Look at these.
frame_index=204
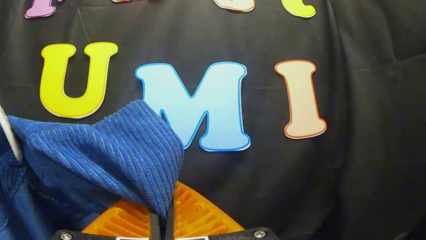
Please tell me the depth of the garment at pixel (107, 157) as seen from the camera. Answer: 10.7 centimeters
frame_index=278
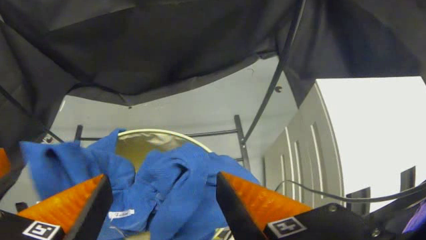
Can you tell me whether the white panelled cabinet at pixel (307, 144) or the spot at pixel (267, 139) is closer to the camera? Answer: the white panelled cabinet at pixel (307, 144)
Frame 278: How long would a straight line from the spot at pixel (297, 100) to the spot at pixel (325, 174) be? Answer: 82.1 centimeters
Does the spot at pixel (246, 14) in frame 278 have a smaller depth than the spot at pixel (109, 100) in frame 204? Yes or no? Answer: no
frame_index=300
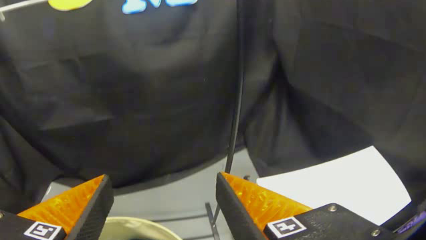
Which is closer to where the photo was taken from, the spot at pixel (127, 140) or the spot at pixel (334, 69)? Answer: the spot at pixel (334, 69)
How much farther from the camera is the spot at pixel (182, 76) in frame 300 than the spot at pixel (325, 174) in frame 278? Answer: 58.4 centimeters
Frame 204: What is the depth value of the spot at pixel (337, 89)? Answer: 70.9 centimeters
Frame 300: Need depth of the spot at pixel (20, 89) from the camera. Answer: 71.6 centimeters
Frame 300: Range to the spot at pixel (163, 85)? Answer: 99.9 centimeters
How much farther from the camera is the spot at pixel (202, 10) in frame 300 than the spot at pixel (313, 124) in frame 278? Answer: 40.2 centimeters
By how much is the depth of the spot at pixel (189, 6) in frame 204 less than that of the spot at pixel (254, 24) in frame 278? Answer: 32.9 centimeters
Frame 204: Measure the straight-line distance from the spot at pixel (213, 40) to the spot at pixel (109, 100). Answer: 40.9 centimeters
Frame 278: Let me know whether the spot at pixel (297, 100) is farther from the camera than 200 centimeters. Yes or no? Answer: no
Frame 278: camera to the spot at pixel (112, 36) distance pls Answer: 83.4 centimeters
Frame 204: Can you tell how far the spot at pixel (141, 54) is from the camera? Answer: 63.0 centimeters
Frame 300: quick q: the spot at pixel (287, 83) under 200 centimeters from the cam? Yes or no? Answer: yes
